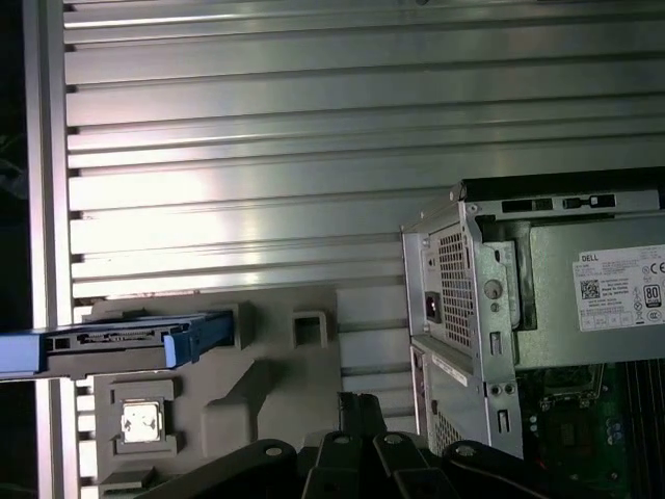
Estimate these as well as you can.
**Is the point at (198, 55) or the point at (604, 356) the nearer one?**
The point at (604, 356).

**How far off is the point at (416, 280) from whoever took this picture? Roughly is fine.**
36 cm.

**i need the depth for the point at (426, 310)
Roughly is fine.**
35 cm.

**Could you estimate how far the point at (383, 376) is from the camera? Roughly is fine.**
37 cm.

